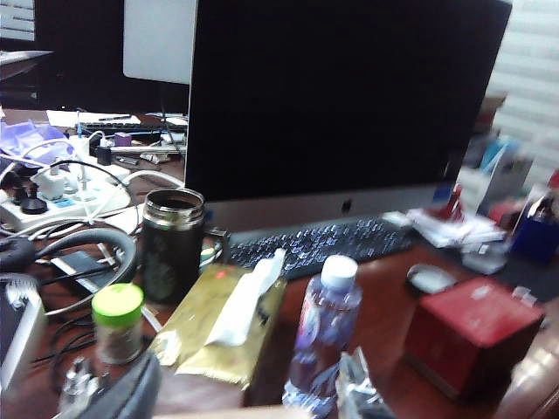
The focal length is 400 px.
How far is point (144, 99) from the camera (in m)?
1.025
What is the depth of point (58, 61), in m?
0.909
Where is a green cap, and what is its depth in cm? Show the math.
Location: (117, 305)
Edge pixels: (92, 304), (141, 304)
Size in pixels = 141 - 92 = 49 px
Physical size ≈ 5.1 cm
Depth = focal length × physical size / size in pixels = 400 × 5.1 / 49 = 41.6 cm
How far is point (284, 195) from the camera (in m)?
0.679
